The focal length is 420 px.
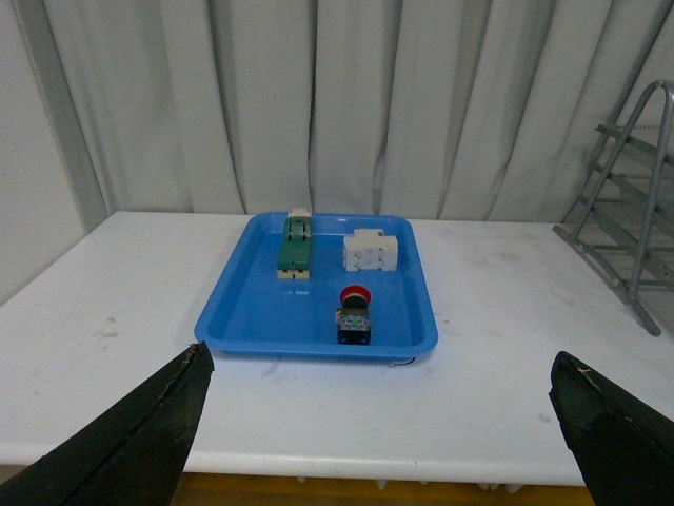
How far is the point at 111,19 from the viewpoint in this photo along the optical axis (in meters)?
0.575

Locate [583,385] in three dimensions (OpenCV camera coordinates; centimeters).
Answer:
(5.2, 2.6, 8.8)

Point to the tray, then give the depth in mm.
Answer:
(264, 306), 538 mm

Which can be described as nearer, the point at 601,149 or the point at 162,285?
the point at 162,285

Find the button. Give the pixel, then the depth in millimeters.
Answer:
(355, 312), 479 millimeters

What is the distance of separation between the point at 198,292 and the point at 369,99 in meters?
0.371

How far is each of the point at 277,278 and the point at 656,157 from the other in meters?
0.500

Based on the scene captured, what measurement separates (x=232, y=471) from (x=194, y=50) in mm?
544

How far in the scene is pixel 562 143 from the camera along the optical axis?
2.156 feet

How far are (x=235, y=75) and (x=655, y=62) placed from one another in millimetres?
595

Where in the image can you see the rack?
(612,273)

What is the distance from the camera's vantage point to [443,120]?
64.0cm

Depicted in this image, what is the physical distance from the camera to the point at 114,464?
0.212 feet

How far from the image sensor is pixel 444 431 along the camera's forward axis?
0.384 metres

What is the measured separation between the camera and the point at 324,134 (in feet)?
2.159

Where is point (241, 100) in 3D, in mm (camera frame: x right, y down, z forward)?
(-143, -238, 629)

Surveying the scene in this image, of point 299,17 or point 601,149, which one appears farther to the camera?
point 601,149

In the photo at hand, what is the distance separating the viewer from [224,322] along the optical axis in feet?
1.628

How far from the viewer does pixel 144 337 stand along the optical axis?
48.6 cm

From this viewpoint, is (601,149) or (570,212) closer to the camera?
(601,149)
